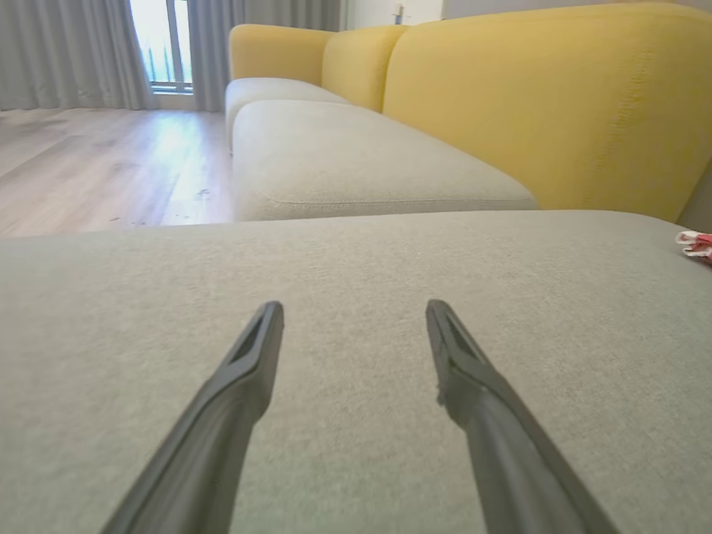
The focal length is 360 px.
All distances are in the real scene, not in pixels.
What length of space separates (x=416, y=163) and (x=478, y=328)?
526mm

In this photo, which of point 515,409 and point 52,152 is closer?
point 515,409

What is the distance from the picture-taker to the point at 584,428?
0.580ft

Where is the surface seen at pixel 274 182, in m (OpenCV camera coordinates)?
(-0.134, -0.139, 0.599)

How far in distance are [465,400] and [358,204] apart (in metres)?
0.525

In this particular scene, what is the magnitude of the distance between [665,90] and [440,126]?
24.06 inches

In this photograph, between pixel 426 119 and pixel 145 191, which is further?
pixel 145 191

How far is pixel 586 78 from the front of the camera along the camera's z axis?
2.150ft

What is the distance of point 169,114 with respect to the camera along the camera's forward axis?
115.97 inches

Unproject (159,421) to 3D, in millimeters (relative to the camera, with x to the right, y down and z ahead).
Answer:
(-89, 70, 158)

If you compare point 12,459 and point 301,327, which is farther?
point 301,327

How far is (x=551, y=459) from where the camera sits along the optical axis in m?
0.059

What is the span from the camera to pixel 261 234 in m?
0.344

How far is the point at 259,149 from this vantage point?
77.2 centimetres

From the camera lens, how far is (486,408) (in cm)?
6.8

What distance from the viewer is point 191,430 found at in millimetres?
65

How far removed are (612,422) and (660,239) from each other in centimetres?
36.2

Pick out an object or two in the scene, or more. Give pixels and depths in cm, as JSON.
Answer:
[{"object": "yellow backrest", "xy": [545, 96], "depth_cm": 74.2}, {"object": "wooden floor", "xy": [26, 170], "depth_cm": 156.4}]
